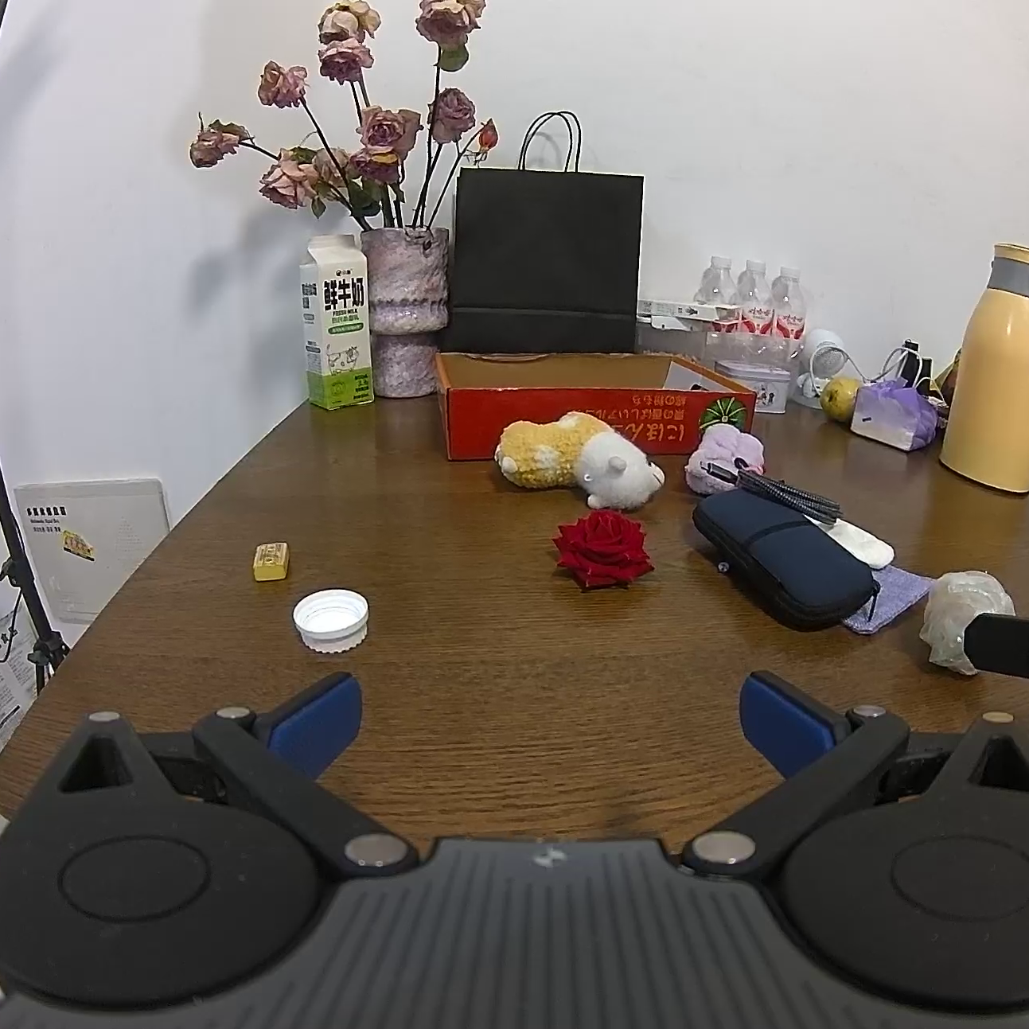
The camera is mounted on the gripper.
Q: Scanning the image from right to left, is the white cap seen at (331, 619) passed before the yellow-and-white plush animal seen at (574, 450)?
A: no
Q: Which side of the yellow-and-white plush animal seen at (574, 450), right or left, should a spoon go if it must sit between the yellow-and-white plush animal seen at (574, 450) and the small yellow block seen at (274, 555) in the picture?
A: left
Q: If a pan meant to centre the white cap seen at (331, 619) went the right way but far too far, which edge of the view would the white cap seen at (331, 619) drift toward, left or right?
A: right
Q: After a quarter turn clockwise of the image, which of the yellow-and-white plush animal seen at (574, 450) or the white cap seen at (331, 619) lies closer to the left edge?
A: the white cap
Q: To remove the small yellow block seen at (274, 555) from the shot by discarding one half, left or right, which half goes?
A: left
